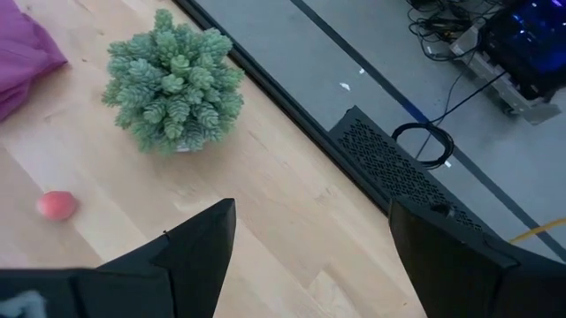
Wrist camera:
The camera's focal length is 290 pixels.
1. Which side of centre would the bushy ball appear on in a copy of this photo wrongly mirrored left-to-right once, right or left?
right
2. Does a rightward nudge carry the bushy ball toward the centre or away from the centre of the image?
toward the centre
